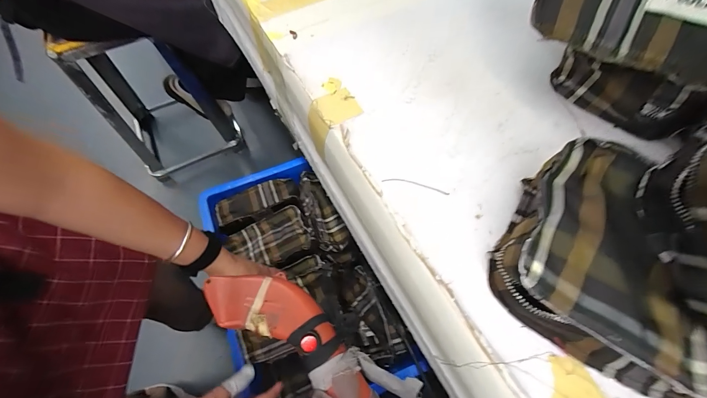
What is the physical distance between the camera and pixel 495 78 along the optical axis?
341mm

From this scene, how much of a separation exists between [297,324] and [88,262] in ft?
1.231

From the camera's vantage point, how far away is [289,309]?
308 millimetres

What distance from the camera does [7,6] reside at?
28.26 inches

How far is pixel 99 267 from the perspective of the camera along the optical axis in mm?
469

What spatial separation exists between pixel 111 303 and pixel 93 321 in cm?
3.3

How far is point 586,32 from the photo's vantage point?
241mm

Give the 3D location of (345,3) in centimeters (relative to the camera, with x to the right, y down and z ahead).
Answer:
(-1.0, -25.3, 40.0)

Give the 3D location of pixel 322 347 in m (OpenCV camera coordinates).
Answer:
(-0.029, 0.140, 0.291)

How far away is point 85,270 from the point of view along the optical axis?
0.455m

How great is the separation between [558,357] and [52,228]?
61.4 centimetres

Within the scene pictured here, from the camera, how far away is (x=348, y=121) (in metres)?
0.308

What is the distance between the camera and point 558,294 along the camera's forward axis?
0.591 feet

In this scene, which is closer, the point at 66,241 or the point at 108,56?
the point at 66,241

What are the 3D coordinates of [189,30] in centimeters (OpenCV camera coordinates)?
(-41.5, -42.4, 78.0)

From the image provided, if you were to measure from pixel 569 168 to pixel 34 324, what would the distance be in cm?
64.4

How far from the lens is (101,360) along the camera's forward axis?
48.2 cm

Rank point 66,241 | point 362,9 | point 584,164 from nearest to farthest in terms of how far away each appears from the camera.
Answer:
point 584,164 → point 362,9 → point 66,241

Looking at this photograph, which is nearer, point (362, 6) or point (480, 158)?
point (480, 158)

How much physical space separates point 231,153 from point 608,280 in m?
1.343

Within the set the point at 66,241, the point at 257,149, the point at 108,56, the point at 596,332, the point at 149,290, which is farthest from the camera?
the point at 257,149

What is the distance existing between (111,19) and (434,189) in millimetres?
900

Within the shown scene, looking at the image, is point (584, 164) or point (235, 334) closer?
point (584, 164)
